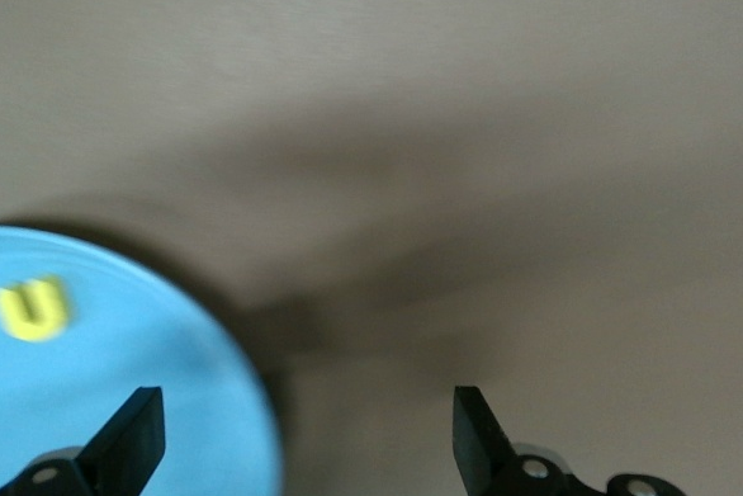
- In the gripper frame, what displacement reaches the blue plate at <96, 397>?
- Left 0.095 meters, down 0.022 meters and forward 0.044 meters.
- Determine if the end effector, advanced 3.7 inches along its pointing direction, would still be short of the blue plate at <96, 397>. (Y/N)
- N.
